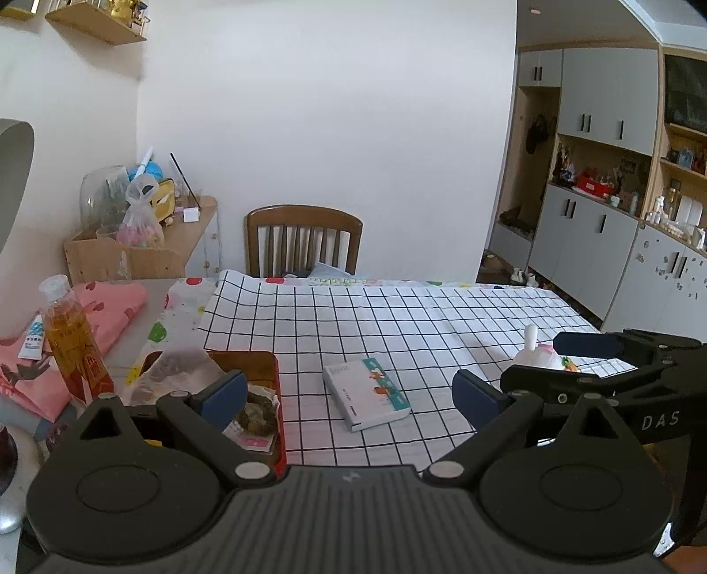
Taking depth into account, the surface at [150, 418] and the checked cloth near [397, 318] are two feet apart.
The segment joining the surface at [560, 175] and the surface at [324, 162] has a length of seven feet.
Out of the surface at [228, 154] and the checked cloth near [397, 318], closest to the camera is the checked cloth near [397, 318].
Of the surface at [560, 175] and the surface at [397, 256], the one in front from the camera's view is the surface at [397, 256].
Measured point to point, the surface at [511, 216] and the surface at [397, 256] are seven feet apart.
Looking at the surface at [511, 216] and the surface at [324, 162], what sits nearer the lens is the surface at [324, 162].
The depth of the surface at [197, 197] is four feet.
